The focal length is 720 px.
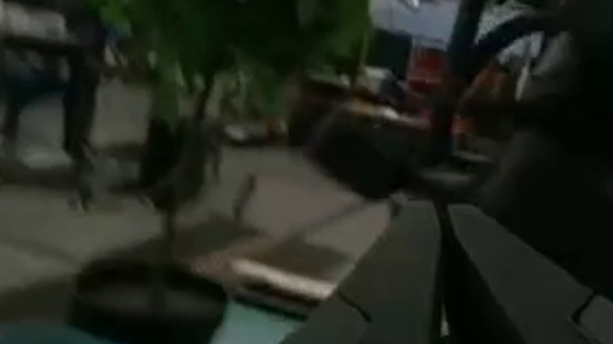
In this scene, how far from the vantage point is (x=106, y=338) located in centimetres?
61.0

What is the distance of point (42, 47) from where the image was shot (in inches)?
186.95

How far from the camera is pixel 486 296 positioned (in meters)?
0.079

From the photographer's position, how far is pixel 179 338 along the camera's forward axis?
0.615 m

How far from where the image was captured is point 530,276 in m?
0.078

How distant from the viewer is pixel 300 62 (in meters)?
0.566

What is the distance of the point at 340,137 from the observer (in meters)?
0.287
